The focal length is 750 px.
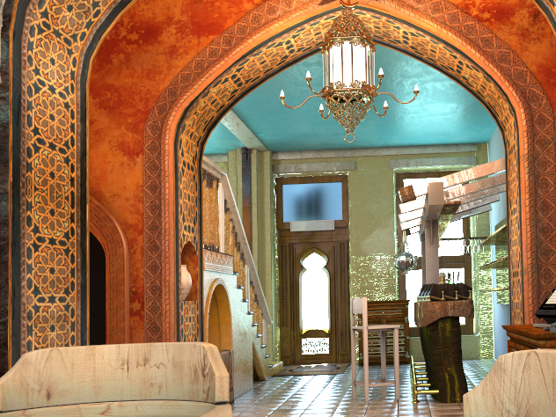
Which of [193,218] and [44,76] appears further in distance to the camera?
[193,218]

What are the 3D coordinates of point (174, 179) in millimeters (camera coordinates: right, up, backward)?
(-1049, 283, -8068)

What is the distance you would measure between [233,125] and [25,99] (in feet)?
27.4

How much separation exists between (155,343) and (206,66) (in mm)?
6153

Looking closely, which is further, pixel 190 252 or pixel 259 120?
pixel 259 120

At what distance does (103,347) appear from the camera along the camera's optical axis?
7.40ft

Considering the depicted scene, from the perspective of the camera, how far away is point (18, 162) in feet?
16.2

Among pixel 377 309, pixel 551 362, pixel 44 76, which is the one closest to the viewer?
pixel 551 362

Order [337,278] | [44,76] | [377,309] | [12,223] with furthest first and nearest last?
[337,278] → [377,309] → [44,76] → [12,223]

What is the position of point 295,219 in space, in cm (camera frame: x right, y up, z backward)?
(38, -24, -1582)

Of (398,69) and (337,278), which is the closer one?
(398,69)

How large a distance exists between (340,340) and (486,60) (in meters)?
8.88

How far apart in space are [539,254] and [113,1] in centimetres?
453

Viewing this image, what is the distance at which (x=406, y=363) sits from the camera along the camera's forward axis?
14393mm

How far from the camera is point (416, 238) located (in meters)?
15.3

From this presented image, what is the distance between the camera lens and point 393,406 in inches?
341

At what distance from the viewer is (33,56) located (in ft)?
17.1

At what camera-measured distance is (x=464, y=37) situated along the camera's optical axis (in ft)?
25.1

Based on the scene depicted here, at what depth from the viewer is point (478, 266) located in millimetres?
14893

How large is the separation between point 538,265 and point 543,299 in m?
0.35

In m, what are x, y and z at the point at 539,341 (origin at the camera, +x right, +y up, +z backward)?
(1.56, -0.79, -4.24)

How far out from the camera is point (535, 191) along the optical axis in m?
7.34

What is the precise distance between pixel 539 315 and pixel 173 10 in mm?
5178
